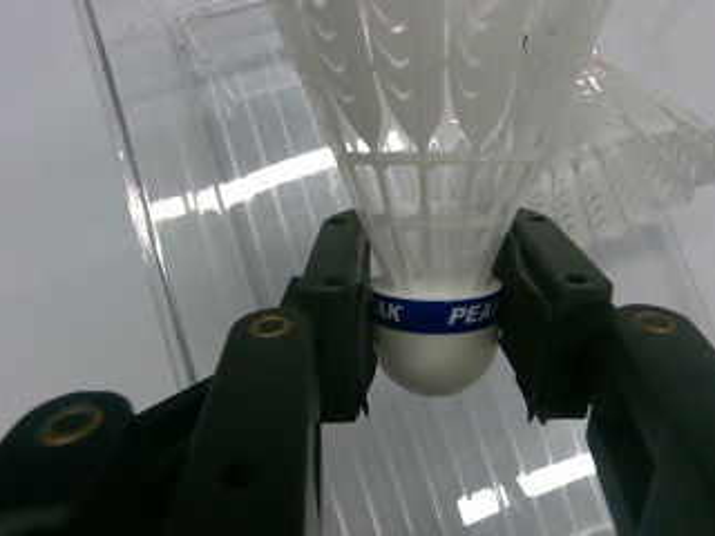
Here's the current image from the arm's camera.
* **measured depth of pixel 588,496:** 15.6 cm
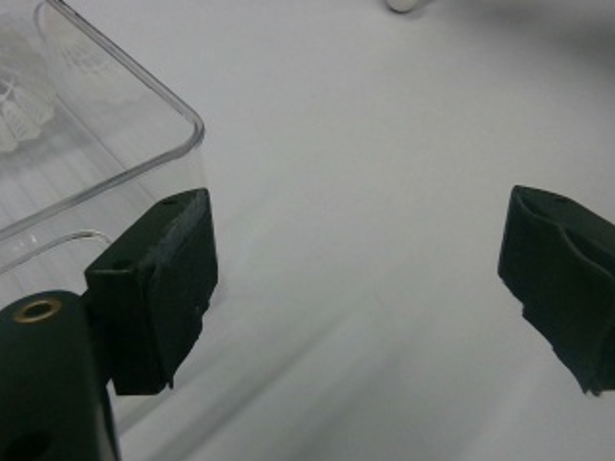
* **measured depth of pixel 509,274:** 9.4 cm
